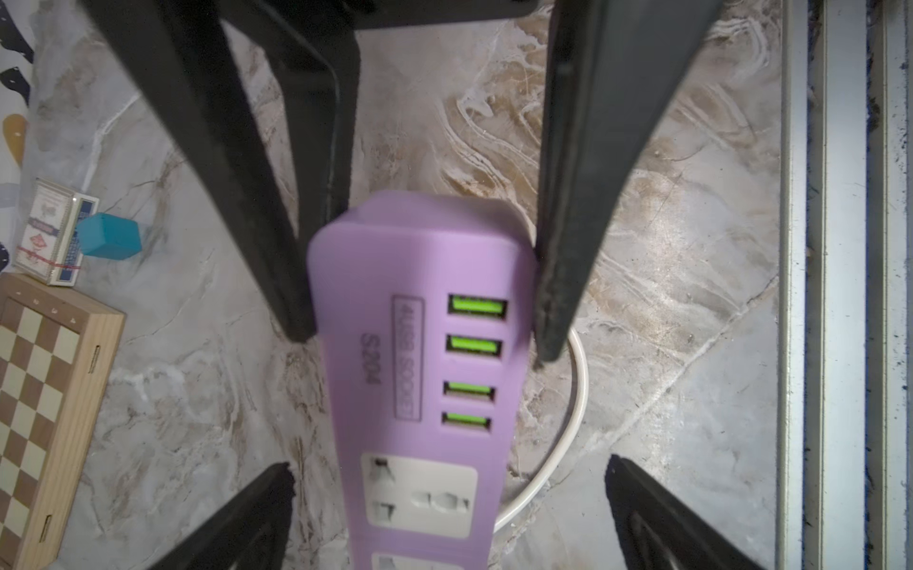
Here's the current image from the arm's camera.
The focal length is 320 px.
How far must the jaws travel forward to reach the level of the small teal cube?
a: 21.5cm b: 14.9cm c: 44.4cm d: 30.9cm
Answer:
a
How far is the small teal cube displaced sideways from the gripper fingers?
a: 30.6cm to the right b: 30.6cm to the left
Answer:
b
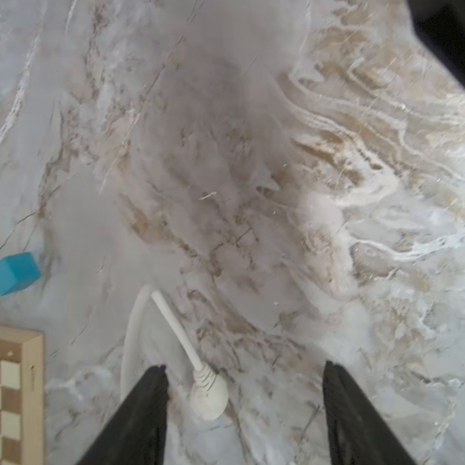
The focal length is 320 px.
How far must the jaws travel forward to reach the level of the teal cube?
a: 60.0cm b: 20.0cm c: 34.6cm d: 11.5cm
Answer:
b
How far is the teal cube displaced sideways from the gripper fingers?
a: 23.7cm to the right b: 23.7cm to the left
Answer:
b
